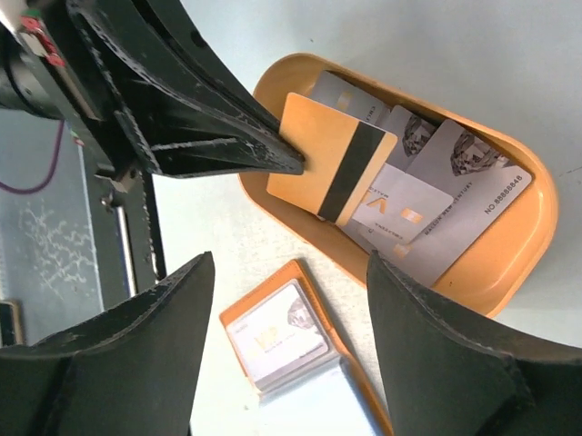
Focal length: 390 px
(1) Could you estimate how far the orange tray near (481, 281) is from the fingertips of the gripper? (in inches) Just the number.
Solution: 5
